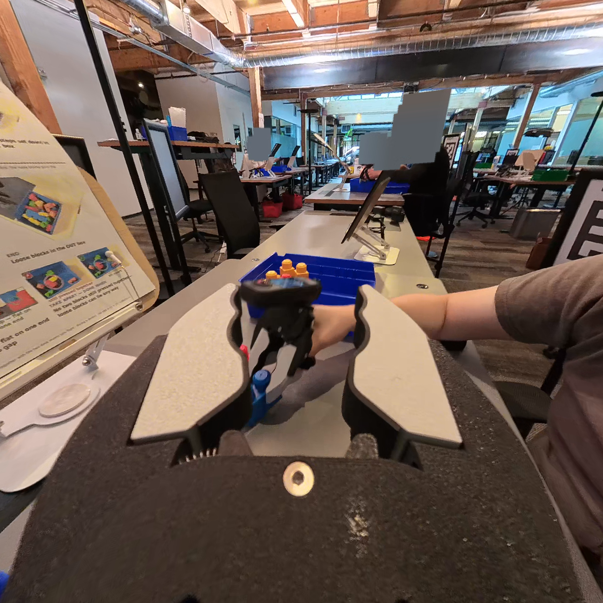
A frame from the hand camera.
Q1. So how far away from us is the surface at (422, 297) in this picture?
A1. 489 mm

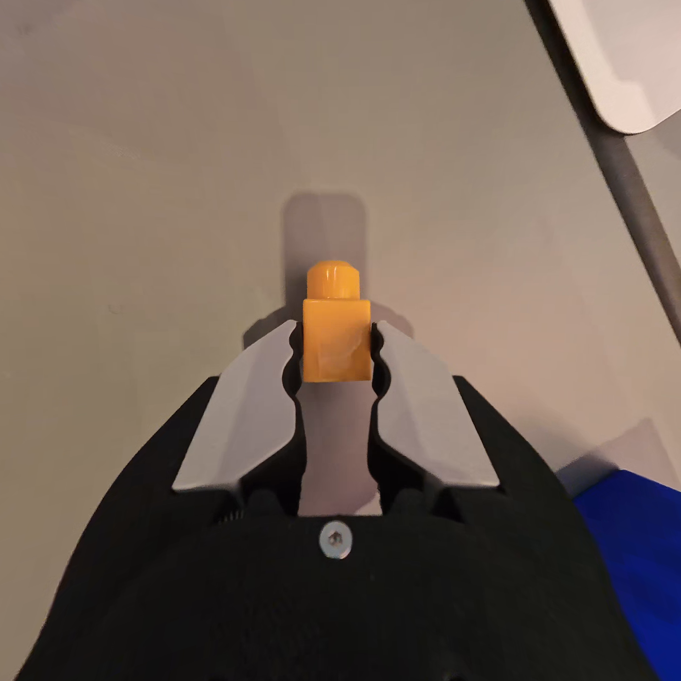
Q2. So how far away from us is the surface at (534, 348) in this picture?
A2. 188 mm

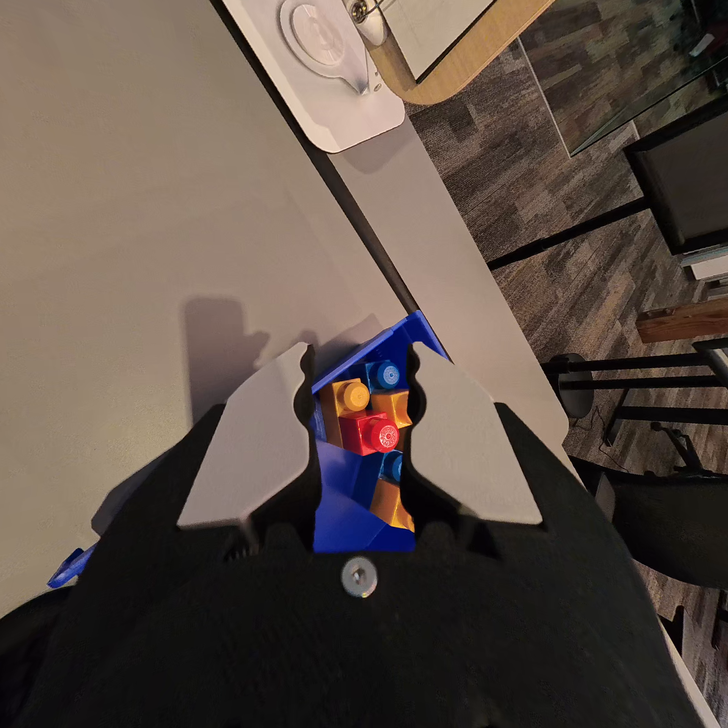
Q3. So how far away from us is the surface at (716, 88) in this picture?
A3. 3720 mm

